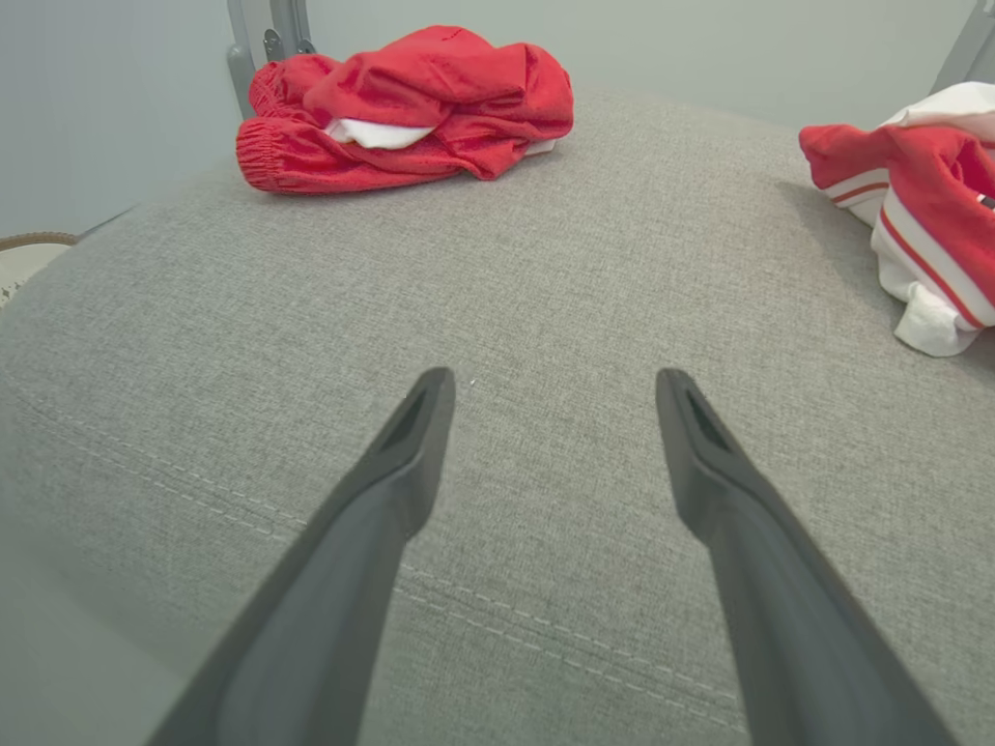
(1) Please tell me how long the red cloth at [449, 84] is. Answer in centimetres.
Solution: Around 17.5 centimetres long.
